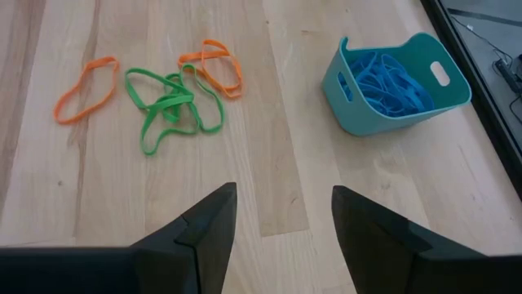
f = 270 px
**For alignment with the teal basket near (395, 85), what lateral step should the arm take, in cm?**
right 14.3 centimetres

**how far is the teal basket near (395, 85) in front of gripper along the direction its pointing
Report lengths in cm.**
21.3 centimetres

